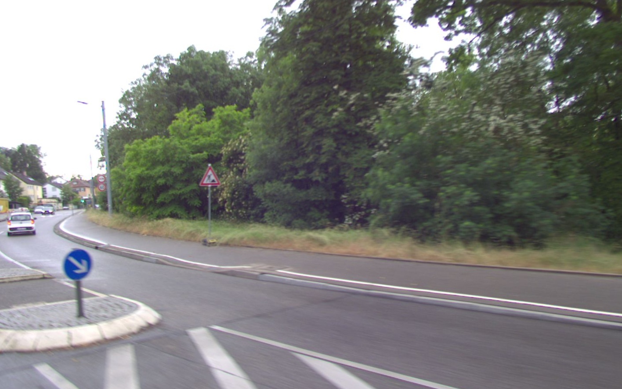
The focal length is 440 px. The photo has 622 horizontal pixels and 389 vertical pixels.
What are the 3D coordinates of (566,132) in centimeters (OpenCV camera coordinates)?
(1114, -260, 2008)

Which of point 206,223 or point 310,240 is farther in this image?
point 206,223

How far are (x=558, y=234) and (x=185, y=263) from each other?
37.1ft

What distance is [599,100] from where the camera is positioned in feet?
66.3

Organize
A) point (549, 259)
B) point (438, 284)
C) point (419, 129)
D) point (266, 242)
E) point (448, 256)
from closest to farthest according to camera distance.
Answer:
1. point (438, 284)
2. point (549, 259)
3. point (448, 256)
4. point (419, 129)
5. point (266, 242)

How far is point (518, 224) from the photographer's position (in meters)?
12.8

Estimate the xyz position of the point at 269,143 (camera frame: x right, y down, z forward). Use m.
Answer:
(-1.89, -2.20, 19.62)

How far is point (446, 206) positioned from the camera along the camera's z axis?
13218mm

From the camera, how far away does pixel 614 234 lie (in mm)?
17169

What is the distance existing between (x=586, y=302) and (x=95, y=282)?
9.92 m

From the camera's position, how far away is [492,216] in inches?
496

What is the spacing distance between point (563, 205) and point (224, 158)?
1627 cm

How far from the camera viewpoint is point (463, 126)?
1443 cm

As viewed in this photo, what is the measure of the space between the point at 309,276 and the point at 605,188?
1491 cm

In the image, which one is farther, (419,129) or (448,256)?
(419,129)

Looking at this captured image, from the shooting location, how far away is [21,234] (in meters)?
26.3

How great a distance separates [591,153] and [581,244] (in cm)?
806

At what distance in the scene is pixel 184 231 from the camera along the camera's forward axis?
18.9 metres

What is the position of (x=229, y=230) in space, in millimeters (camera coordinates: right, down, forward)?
(-3765, 1604, 19944)

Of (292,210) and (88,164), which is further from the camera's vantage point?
(88,164)

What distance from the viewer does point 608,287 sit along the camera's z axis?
7.75 m

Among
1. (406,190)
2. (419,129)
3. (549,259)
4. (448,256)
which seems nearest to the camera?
(549,259)

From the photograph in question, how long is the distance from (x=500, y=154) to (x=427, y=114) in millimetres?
2316
